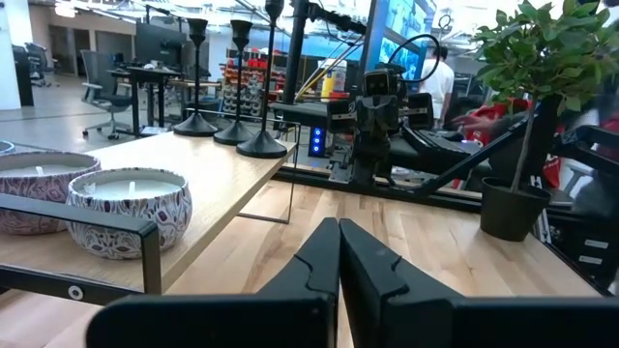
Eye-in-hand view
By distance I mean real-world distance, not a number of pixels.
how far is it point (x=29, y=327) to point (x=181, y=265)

24.9 cm

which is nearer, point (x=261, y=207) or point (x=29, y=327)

point (x=29, y=327)

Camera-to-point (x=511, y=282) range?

56.0 cm

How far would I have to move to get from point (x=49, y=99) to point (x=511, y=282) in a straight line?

541.1 cm

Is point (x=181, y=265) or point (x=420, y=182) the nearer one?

point (x=181, y=265)

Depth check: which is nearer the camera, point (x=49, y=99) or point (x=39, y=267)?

point (x=39, y=267)

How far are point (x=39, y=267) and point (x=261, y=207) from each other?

57.9 cm

